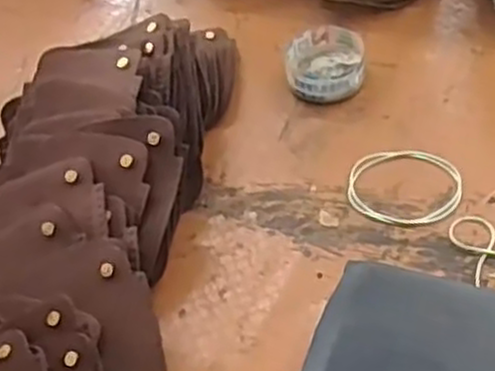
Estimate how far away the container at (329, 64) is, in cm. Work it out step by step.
Edge pixels: (284, 64), (364, 64)
True span ≈ 6.5 cm
Span in pixels = 364 − 284 = 80 px
Focal length ≈ 760 px
Distance from the camera = focal length × true span / span in pixels = 760 × 6.5 / 80 = 61.8 cm
